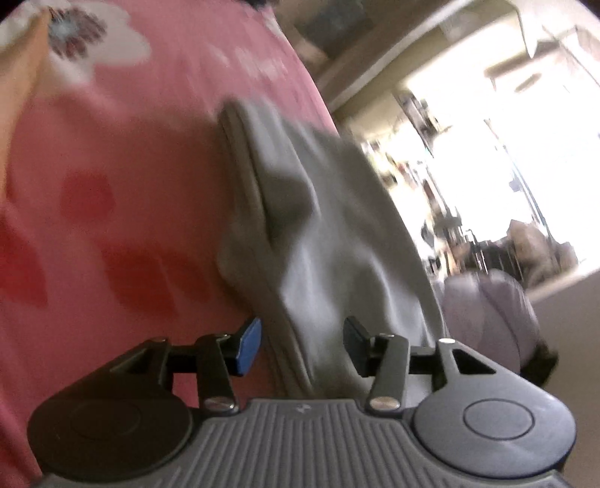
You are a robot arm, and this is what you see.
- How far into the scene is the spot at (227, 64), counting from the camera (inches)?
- It's about 12.4 in away.
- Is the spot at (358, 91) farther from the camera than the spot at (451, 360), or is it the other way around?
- The spot at (358, 91) is farther.
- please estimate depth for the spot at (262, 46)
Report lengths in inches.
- It's about 16.7 in away.
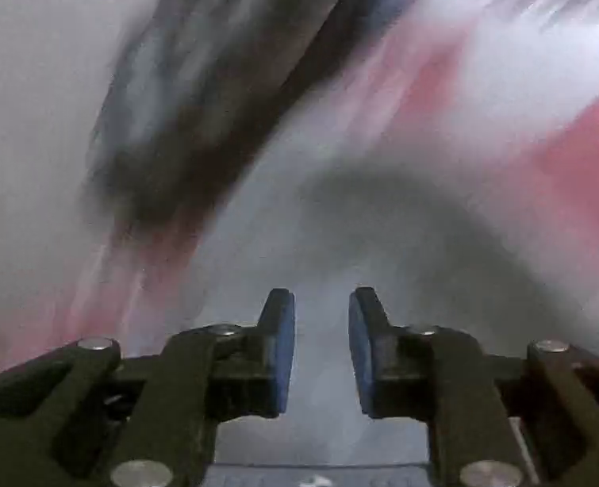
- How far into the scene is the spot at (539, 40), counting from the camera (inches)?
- It's about 8.9 in away.
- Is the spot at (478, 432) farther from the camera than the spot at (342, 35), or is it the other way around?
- The spot at (342, 35) is farther.
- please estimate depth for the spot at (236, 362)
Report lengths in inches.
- It's about 3.7 in away.
